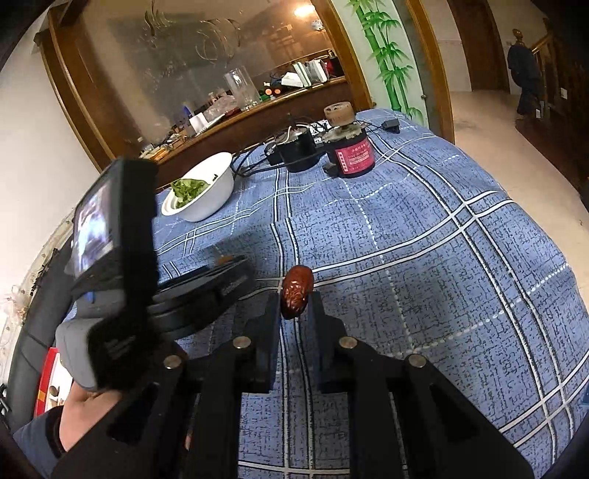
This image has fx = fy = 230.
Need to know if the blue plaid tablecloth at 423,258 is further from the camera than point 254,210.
No
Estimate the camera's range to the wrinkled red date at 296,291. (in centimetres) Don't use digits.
Twelve centimetres
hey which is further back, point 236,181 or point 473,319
Point 236,181
